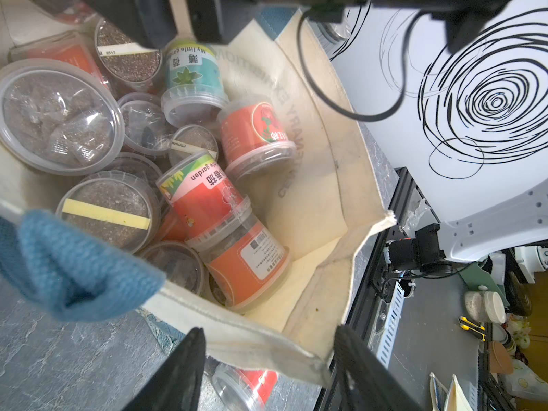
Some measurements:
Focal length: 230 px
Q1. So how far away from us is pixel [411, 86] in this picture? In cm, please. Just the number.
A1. 59.6

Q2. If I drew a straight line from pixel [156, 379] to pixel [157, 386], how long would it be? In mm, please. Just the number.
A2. 3

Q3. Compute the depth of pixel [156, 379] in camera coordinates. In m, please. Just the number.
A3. 0.065

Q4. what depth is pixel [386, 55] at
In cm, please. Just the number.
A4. 58.4

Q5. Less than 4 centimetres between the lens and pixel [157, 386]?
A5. no

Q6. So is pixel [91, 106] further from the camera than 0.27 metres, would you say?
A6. no

